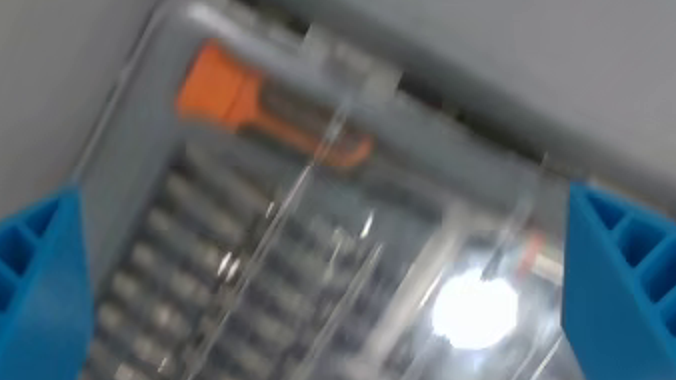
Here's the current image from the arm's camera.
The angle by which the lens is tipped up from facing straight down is 23°.
